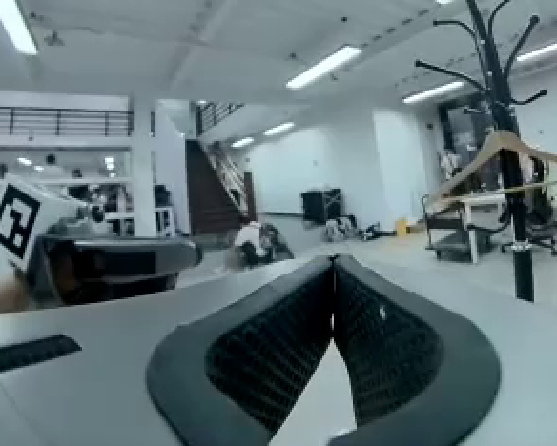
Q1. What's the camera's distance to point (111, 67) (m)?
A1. 3.34 meters.

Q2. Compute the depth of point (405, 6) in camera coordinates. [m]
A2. 2.15 meters.

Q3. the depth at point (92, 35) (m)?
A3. 2.44 meters.

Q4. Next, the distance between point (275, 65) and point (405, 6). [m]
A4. 1.95 meters.

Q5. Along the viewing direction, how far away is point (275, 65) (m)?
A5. 3.55 meters.

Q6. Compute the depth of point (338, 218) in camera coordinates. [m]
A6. 5.66 meters.

